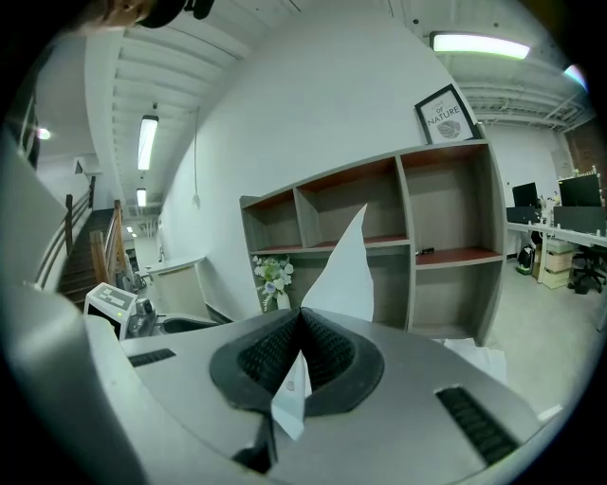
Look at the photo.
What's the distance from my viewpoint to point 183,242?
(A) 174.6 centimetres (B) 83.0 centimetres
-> A
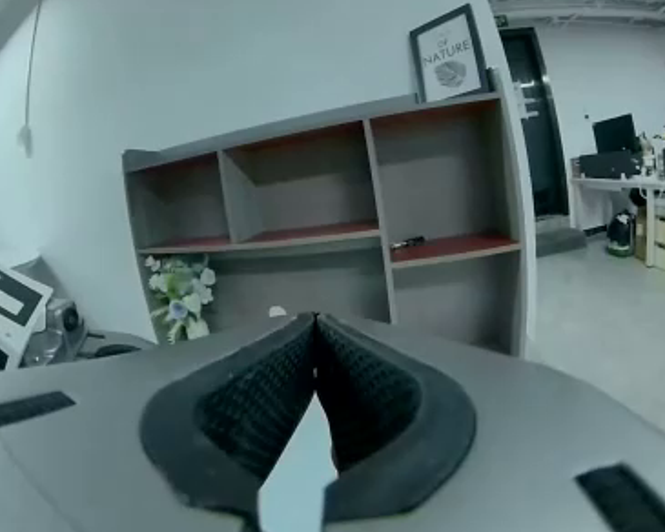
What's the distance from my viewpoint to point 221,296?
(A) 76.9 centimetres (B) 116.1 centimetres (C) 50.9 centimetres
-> A
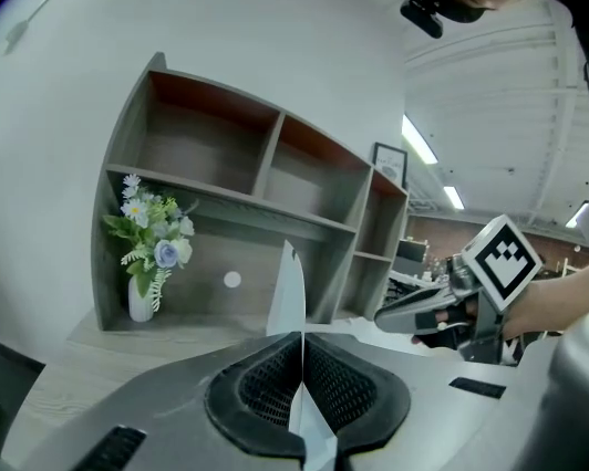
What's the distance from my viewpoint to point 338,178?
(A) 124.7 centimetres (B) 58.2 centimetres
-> B
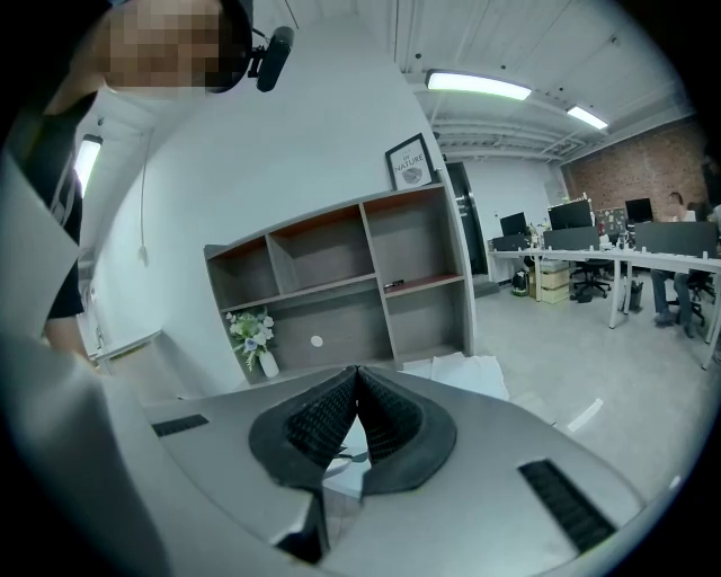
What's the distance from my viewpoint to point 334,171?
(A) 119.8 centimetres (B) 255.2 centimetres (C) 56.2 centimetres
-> C
